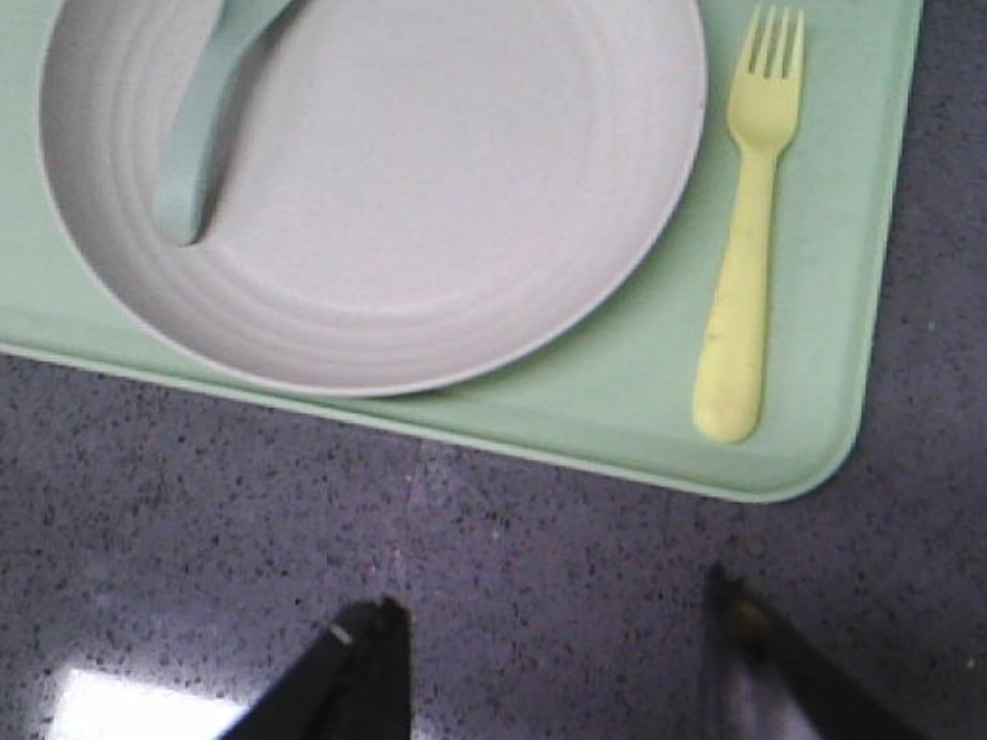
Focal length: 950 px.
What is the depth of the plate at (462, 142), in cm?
31.5
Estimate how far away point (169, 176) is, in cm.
33.5
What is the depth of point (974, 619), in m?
0.301
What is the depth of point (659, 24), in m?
0.339
